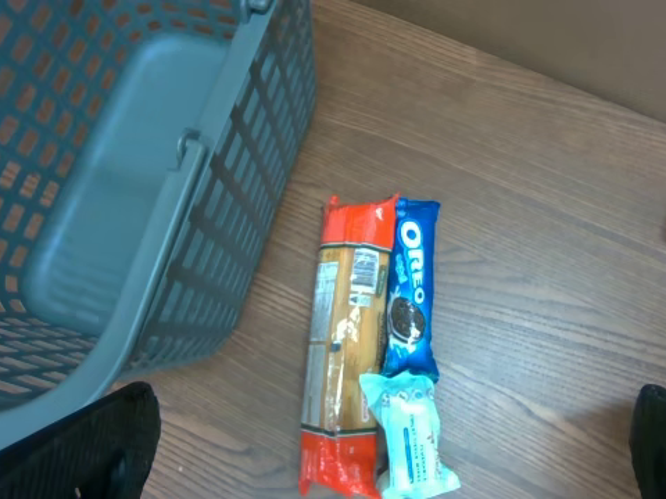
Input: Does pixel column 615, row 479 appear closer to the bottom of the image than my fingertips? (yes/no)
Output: Yes.
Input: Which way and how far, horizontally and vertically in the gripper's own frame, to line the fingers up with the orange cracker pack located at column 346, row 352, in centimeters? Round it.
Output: Move the gripper 4 cm to the left and 20 cm down.
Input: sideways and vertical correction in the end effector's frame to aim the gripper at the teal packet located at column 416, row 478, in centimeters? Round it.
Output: The sideways and vertical offset from the gripper's axis to the teal packet located at column 416, row 478 is 3 cm to the right and 30 cm down.
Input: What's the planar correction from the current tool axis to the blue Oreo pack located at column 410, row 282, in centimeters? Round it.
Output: Aligning the claw with the blue Oreo pack located at column 410, row 282 in the gripper frame takes 2 cm to the right and 16 cm down.
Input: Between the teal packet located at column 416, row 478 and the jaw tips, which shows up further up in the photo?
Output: The jaw tips are further up in the photo.
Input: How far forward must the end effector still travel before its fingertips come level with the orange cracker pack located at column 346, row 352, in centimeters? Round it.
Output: 27 cm along the approach axis.
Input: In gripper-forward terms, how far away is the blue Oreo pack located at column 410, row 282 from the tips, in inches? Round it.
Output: 13 in along the approach axis.
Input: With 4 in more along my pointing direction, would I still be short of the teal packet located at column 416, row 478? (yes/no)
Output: Yes.
